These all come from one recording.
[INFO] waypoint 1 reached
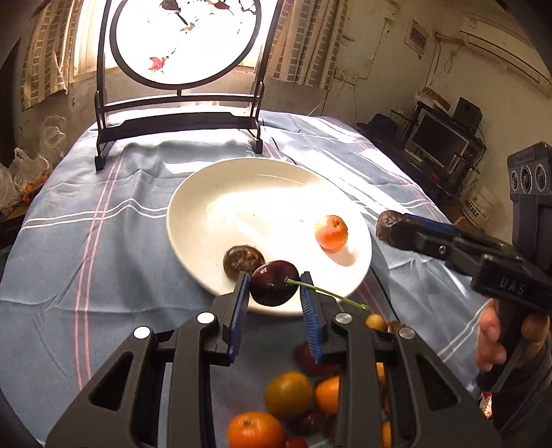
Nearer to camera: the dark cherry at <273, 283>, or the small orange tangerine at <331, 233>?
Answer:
Should be the dark cherry.
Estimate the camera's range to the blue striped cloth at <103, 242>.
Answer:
Maybe 0.198 metres.
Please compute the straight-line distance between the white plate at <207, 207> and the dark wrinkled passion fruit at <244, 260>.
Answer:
It comes to 0.107 metres.
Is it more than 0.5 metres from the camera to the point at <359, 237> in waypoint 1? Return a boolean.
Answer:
False
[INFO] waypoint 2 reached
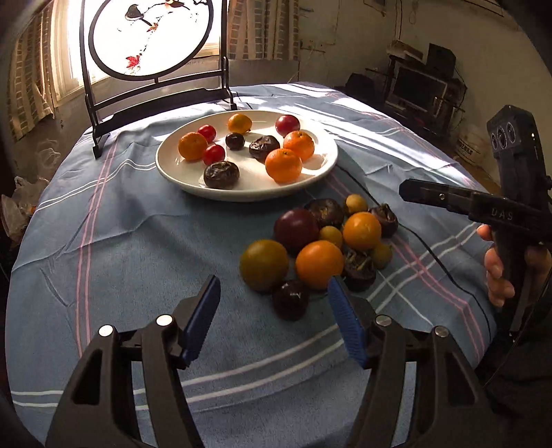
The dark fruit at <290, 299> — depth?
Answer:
Somewhere near 0.139 metres.
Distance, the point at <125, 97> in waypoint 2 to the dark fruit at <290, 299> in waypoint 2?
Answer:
That's roughly 0.534 metres.
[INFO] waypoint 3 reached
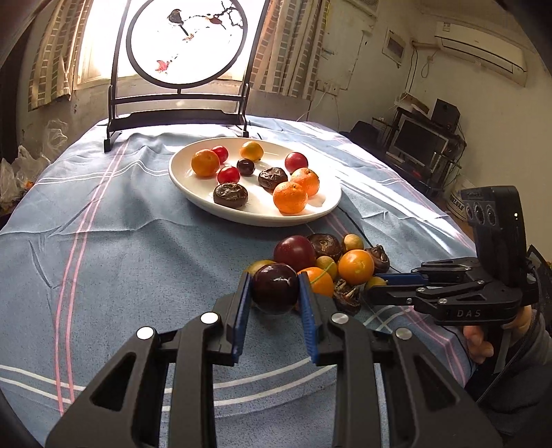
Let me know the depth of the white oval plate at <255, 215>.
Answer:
About 0.207 metres from the camera.
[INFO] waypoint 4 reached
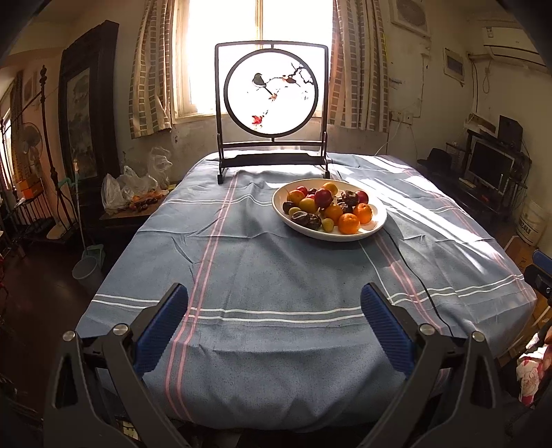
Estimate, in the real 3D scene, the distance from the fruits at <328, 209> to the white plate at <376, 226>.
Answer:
Estimated: 0.106 metres.
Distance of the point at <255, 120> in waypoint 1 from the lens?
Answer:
The camera is 0.427 metres from the point at <255, 120> in waypoint 1.
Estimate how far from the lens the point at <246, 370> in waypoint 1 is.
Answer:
The camera is 0.152 metres from the point at <246, 370> in waypoint 1.
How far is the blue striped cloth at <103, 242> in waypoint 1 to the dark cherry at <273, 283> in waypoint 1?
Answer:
I get 0.224 metres.
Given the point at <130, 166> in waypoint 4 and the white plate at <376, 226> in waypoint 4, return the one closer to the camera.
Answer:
The white plate at <376, 226> in waypoint 4 sits closer.
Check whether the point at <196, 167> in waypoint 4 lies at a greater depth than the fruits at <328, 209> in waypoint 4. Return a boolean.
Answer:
True
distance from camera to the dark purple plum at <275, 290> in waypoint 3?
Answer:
I'd estimate 0.110 metres.
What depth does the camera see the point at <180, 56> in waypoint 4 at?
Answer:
Depth: 1.019 metres.
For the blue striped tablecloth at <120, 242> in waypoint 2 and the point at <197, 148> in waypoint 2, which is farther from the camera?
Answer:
It would be the point at <197, 148> in waypoint 2.
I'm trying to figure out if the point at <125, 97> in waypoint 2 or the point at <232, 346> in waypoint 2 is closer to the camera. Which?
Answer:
The point at <232, 346> in waypoint 2 is in front.
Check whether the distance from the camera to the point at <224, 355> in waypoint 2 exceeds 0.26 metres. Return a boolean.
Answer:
False
